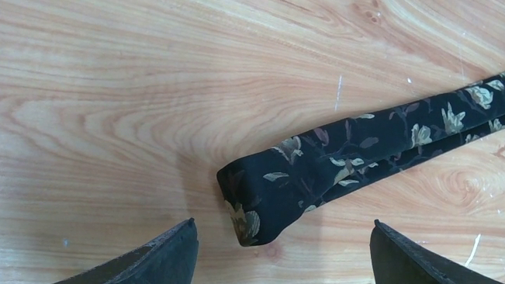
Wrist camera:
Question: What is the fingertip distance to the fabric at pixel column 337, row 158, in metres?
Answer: 0.060m

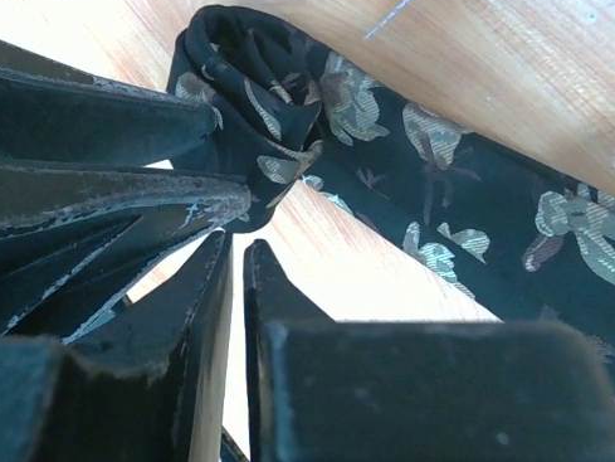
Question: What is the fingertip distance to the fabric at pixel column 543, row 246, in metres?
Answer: 0.082m

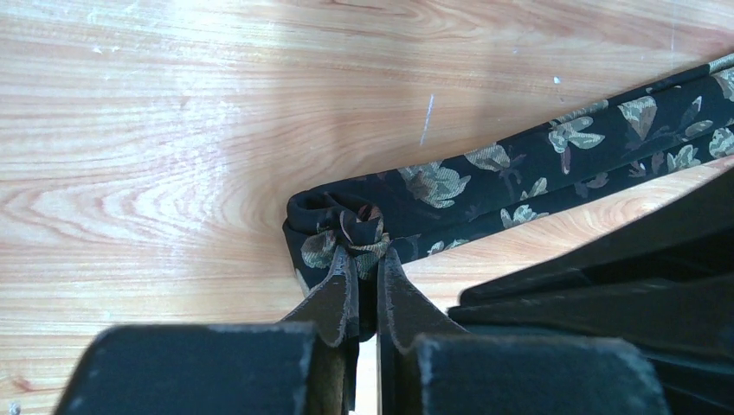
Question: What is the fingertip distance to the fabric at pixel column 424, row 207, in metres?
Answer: 0.041m

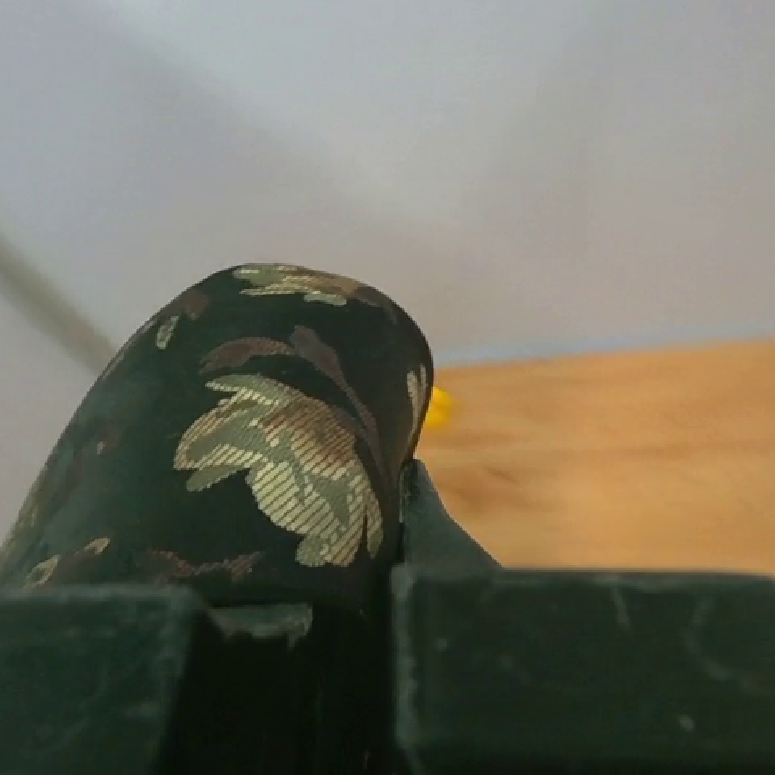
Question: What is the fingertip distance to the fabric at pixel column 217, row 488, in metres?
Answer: 0.072m

